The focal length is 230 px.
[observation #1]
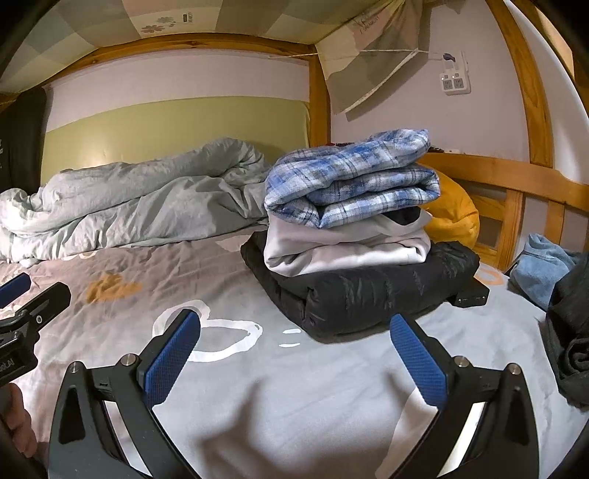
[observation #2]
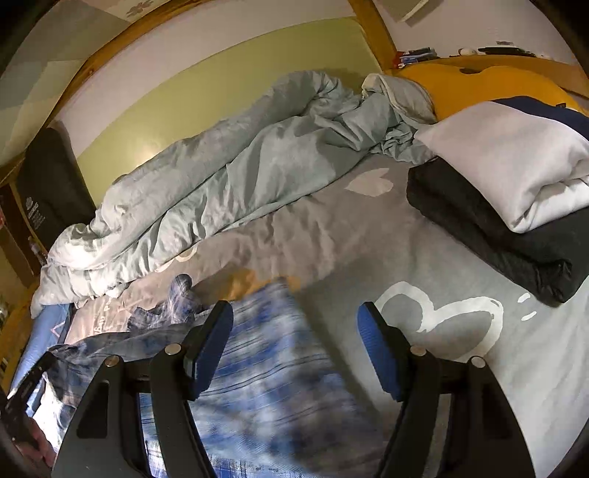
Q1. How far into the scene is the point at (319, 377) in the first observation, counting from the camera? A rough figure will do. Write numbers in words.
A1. eighteen centimetres

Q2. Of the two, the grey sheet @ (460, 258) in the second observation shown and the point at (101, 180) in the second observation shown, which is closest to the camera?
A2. the grey sheet @ (460, 258) in the second observation shown

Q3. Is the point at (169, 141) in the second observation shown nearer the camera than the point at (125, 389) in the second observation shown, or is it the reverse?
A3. the point at (125, 389) in the second observation shown

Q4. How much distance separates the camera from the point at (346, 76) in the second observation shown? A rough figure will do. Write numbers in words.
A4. seventy-four centimetres

